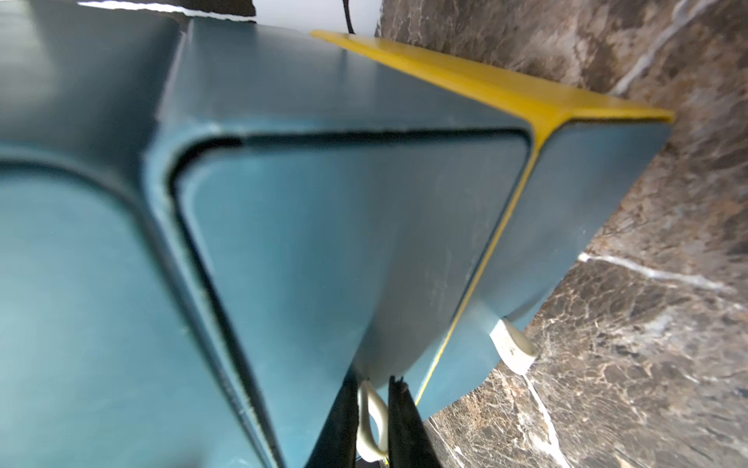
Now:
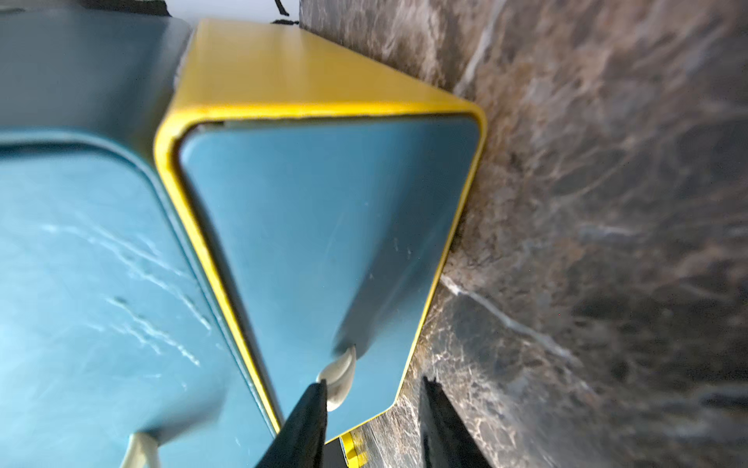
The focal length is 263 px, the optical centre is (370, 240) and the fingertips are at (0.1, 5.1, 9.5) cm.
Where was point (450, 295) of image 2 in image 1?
[577, 263]
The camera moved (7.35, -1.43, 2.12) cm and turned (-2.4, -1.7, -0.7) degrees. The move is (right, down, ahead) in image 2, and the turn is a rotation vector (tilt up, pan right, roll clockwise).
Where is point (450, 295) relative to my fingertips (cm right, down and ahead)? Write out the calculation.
Match in image 1: (577, 263)
Lens distortion: small
With the camera's turn undone = (577, 263) rotated by (2.4, 1.7, 0.7) degrees = (589, 255)
Shift in x = 589 - 450 = 139 px
Pixels from centre = 589 - 370 = 219 px
Depth = (focal length * move right - pixels from centre * move ahead) / shift = (263 * 7.35 - 219 * 2.12) / 139 = (1933.05 - 464.28) / 139 = 1468.77 / 139 = 10.6 cm
Right of the camera = (x - centre x) * depth / focal length = (450 - 370) * 10.6 / 263 = 3.2 cm
Down from the camera = (y - centre y) * depth / focal length = (295 - 240) * 10.6 / 263 = 2.2 cm
From the fingertips = (right, down, depth) - fingertips = (3.2, 2.2, 10.6) - (0.1, 5.1, 9.5) = (3.1, -2.9, 1.1) cm
Between the fingers? no
